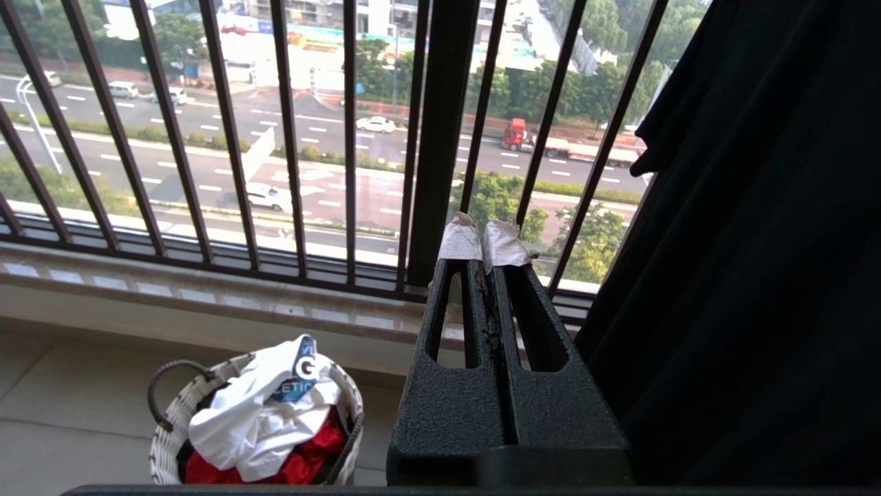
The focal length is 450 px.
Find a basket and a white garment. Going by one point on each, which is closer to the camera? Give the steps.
Basket: pixel (173, 422), depth ≈ 86.6 cm
White garment: pixel (246, 431), depth ≈ 75.5 cm
Compare the depths: 75.5 < 86.6
Closer: white garment
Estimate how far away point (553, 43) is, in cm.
80.3
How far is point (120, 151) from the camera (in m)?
1.035
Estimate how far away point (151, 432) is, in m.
1.110
